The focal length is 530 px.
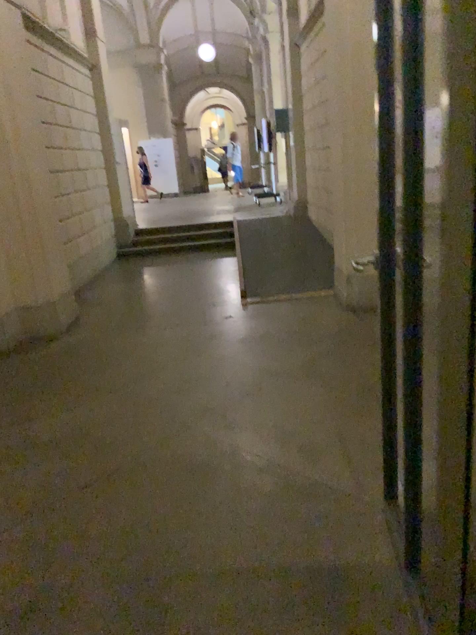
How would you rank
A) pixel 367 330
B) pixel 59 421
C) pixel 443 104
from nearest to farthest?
pixel 443 104, pixel 59 421, pixel 367 330

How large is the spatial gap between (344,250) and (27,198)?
2866mm

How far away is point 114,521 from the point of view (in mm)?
2219

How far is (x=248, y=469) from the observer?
2.50 m

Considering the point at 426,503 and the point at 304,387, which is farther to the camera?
the point at 304,387

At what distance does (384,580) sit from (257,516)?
577mm

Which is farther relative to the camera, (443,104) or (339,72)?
(339,72)

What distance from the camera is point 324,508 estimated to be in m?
2.17

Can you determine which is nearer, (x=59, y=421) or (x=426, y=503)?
(x=426, y=503)

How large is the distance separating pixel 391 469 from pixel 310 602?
0.52 meters

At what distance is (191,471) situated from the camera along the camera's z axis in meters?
2.53

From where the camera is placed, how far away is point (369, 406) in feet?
9.84

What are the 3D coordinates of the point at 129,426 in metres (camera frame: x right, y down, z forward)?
(-0.62, 0.67, 3.02)

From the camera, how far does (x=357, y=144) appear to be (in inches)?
174

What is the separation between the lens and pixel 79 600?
1.82 meters

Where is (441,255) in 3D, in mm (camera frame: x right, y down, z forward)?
(422, -114, 1087)

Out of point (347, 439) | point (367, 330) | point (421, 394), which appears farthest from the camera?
point (367, 330)

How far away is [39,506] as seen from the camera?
7.81 feet

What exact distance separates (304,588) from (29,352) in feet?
11.1

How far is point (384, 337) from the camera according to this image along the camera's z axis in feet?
6.39

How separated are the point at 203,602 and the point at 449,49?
5.74ft

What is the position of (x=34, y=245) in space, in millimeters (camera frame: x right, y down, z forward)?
(-1862, -598, 4848)

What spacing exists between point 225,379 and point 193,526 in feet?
4.77
